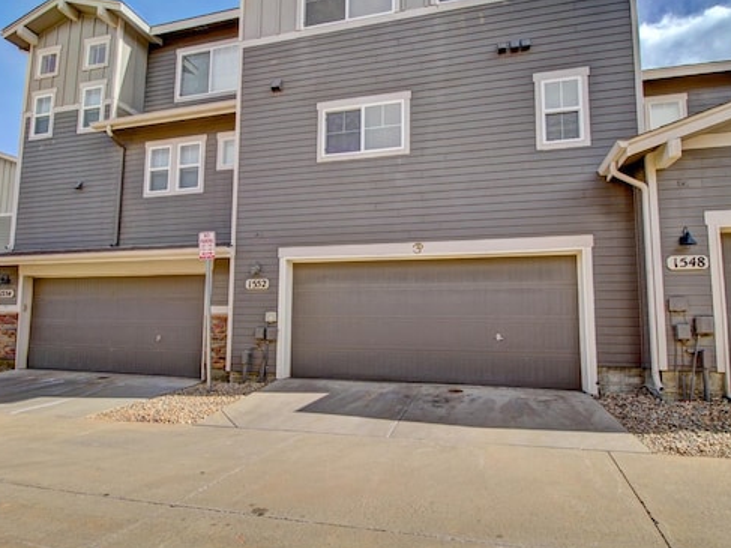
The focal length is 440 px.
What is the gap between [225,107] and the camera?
1002 centimetres

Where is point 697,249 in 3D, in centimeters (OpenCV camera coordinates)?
(476, -34, 637)

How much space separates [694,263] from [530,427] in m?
3.51

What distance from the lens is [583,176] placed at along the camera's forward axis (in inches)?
287

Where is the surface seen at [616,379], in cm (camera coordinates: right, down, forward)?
(386, 163, 678)

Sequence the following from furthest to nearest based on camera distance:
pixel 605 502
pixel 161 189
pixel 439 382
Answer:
pixel 161 189 → pixel 439 382 → pixel 605 502

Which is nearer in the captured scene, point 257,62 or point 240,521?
point 240,521

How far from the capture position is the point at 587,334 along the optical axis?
696 cm

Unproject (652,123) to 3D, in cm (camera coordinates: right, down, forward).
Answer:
(622, -324, 970)

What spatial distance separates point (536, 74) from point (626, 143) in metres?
2.32

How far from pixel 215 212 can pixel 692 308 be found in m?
9.15

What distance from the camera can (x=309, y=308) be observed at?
8.51 meters

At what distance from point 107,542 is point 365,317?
5.68 meters

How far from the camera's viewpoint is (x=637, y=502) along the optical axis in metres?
3.32

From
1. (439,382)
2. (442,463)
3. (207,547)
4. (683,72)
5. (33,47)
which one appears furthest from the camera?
(33,47)

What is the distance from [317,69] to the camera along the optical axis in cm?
901

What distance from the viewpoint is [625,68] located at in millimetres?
7366

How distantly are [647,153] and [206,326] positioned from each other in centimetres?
775

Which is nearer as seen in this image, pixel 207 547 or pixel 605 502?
pixel 207 547

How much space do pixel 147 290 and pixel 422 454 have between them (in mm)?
7832

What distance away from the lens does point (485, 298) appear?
7612mm

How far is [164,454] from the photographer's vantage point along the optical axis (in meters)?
4.69

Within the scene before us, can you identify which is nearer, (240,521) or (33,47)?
(240,521)
